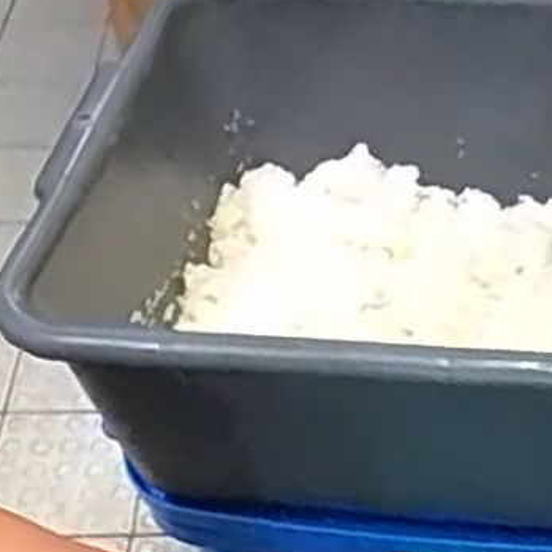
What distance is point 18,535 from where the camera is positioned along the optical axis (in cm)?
36.2

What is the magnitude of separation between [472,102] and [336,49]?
11.0 centimetres

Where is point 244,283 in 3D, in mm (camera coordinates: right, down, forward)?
(-23, 7, 802)

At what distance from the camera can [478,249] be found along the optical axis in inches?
30.28

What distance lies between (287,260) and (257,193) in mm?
83

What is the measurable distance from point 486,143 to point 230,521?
0.357 meters

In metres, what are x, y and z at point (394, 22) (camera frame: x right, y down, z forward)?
(0.088, -0.185, 0.792)

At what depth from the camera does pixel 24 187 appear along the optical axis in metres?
2.210

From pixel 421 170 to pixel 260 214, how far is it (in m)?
0.135

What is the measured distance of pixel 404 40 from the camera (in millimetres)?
799

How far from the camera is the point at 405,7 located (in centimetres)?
78.1

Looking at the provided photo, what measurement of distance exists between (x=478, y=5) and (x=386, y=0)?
67mm

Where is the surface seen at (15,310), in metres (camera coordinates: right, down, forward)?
(-0.134, 0.019, 0.567)

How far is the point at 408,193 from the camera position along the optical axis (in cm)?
84.4

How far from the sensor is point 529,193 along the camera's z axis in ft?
2.735

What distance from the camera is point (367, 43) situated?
31.82 inches

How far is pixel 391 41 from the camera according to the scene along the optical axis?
2.626ft

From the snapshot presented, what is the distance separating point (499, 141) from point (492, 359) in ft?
1.172
